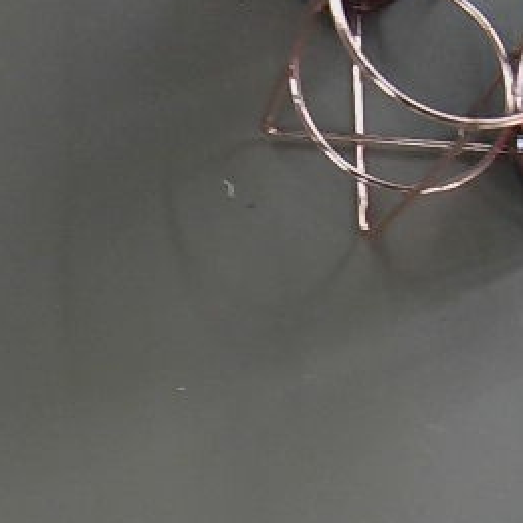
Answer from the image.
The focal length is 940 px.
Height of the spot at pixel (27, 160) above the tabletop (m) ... 0.00
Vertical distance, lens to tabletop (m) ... 0.36
